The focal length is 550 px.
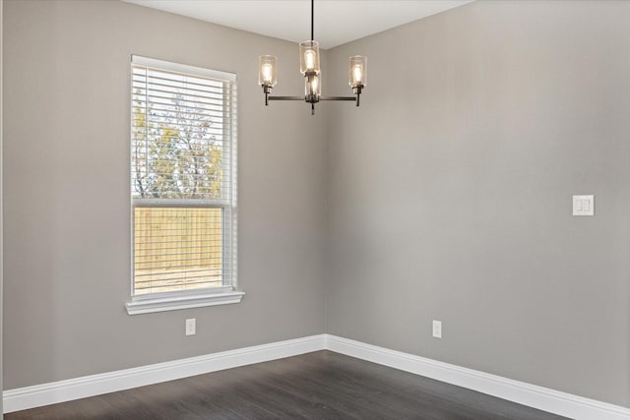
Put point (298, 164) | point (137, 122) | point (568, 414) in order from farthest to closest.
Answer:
point (298, 164), point (137, 122), point (568, 414)

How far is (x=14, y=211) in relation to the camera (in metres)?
3.35

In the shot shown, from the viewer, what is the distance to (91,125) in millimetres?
3646

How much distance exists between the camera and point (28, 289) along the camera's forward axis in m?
3.39

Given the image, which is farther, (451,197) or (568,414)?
(451,197)

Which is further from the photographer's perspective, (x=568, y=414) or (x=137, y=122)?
(x=137, y=122)

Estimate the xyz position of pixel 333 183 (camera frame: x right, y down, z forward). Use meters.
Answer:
(0.16, -0.24, 4.91)

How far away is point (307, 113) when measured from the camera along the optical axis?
4824 millimetres

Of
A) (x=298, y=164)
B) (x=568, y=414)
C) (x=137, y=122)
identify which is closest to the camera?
(x=568, y=414)

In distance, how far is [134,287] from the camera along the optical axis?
152 inches

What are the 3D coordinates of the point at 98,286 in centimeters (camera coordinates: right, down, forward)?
(-143, 51, 368)

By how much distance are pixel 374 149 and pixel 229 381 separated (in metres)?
2.12

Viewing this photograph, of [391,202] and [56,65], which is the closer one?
[56,65]

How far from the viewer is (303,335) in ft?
15.7

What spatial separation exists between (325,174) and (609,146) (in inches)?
95.2

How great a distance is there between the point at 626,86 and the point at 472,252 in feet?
4.54

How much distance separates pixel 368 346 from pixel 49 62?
312 centimetres

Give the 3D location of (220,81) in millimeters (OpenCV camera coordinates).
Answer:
(-735, -997, 4289)

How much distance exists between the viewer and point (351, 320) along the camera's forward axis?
4.70 metres

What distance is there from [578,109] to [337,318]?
2591mm

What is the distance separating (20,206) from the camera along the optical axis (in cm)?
337

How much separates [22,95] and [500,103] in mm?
3016

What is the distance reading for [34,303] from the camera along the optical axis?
3416 millimetres
